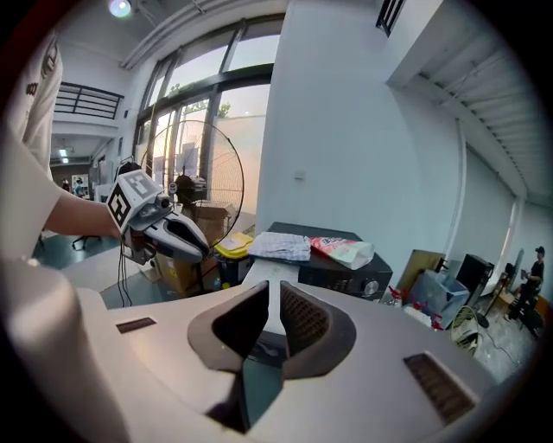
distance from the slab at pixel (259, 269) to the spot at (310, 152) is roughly 1046 millimeters
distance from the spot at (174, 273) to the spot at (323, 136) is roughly 1854 millimeters
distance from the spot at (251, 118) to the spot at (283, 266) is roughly 1761 millimeters
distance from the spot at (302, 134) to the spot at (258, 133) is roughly 672 millimeters
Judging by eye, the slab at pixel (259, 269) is 481 millimeters from the camera.
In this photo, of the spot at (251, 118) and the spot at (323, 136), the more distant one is the spot at (251, 118).
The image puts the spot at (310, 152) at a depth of 1062 millimeters.
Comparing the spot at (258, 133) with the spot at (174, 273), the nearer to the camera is the spot at (174, 273).
